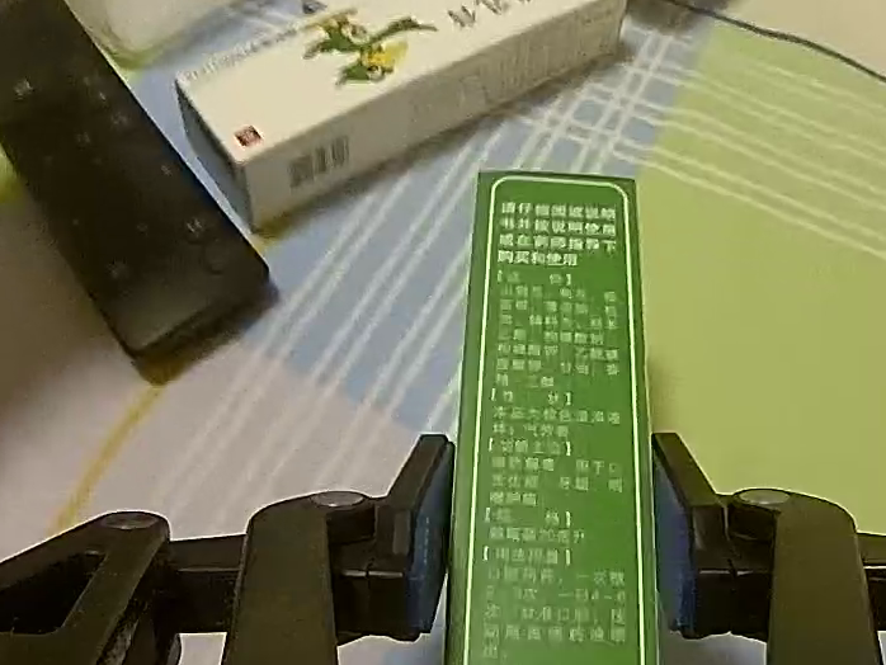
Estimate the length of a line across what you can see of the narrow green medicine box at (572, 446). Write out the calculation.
Actual size: about 2.5 cm
Edge pixels: (455, 443), (651, 449)
Size in the image = sqrt((651 - 455)^2 + (449 - 443)^2) = 196 px
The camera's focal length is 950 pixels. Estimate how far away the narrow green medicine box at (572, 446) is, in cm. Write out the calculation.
Depth = focal length * actual size / size in the image = 950 * 2.5 / 196 = 12.1 cm
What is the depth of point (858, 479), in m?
0.207
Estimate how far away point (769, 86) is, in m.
0.287
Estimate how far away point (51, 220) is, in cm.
21.2
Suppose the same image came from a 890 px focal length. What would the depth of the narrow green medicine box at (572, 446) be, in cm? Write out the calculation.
Depth = focal length * actual size / size in the image = 890 * 2.5 / 196 = 11.4 cm
